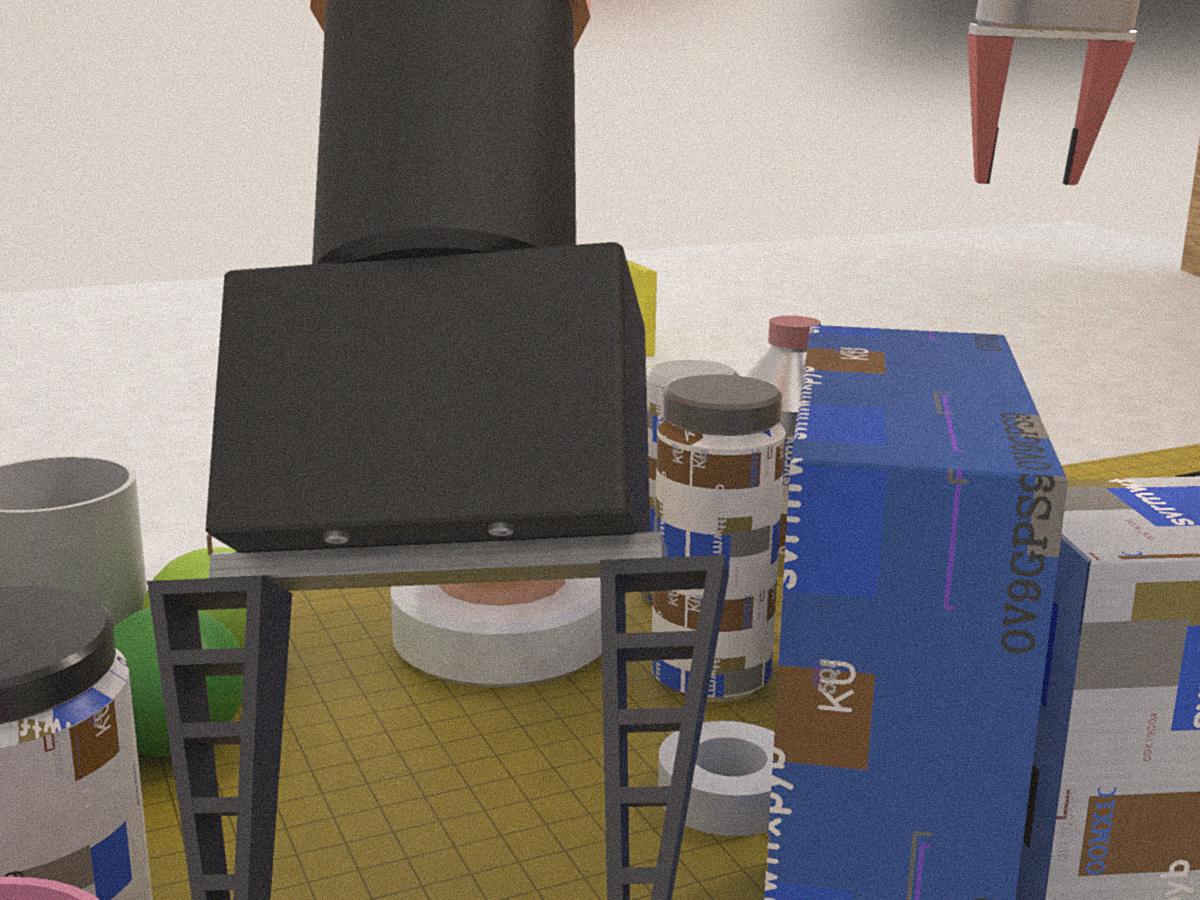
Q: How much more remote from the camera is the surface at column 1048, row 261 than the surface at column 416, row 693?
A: 190.8 inches
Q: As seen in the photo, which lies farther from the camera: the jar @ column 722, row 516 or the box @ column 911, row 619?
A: the jar
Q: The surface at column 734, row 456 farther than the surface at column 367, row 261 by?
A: 13.2 inches
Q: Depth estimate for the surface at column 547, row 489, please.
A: 10.7 inches
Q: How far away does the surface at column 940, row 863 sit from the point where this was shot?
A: 14.5 inches
